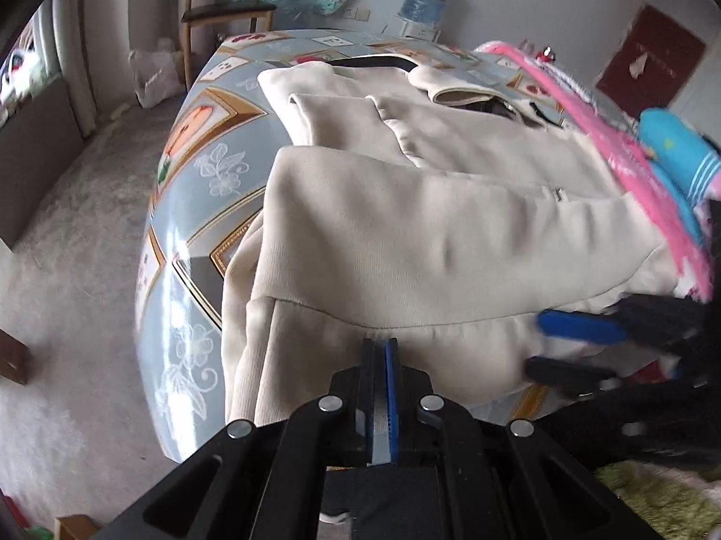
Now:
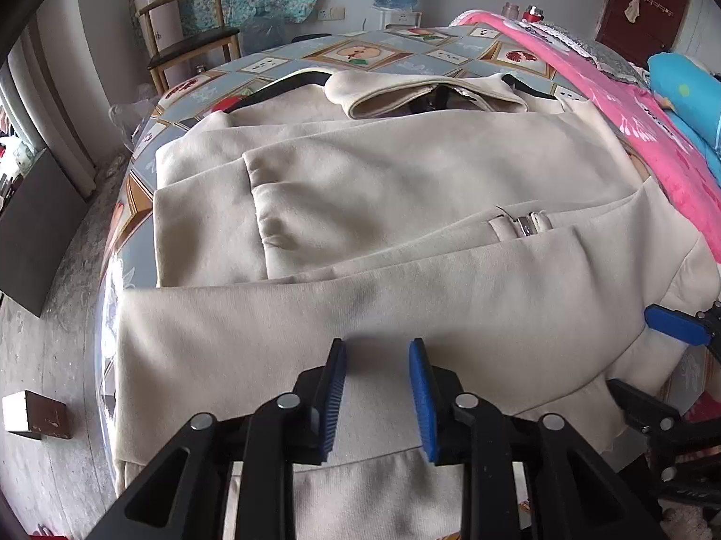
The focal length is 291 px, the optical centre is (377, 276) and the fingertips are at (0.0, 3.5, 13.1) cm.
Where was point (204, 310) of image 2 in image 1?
[388, 175]
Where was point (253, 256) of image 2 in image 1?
[402, 158]
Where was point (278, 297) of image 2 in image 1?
[444, 181]
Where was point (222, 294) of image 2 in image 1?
[400, 169]
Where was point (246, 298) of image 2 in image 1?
[419, 176]
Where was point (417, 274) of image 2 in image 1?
[517, 198]
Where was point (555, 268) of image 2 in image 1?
[574, 225]
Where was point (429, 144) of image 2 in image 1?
[489, 134]
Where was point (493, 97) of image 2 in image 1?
[525, 115]
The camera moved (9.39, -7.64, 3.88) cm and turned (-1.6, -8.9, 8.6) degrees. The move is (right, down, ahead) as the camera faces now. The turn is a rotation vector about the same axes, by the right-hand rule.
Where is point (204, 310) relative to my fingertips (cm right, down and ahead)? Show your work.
In image 1: (388, 175)
Lens distortion: too large to triangulate
Depth ≈ 11.1 cm
Right of the camera ≈ -7.6 cm
Down from the camera ≈ 1.5 cm
From the fingertips = (right, down, depth) - fingertips = (-7.6, 1.5, 11.1) - (0.0, 3.5, 13.1) = (-7.6, -2.0, -2.0) cm
Between the fingers? no
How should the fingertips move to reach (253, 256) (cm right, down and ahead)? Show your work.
In image 1: (402, 158)
Lens distortion: small
With the camera's turn undone = (402, 158) rotated by (1.6, 8.9, -8.6) degrees = (430, 140)
Disparity in x = 430 - 253 = 177 px
Pixels from centre = 430 - 377 = 53 px
Depth = (focal length * move right - pixels from centre * move ahead) / disparity = (291 * 9.39 - 53 * 3.88) / 177 = (2732.49 - 205.64) / 177 = 2526.85 / 177 = 14.3 cm
Right of the camera ≈ -6.5 cm
Down from the camera ≈ -1.1 cm
From the fingertips = (right, down, depth) - fingertips = (-6.5, -1.1, 14.3) - (0.0, 3.5, 13.1) = (-6.5, -4.6, 1.2) cm
Between the fingers? no
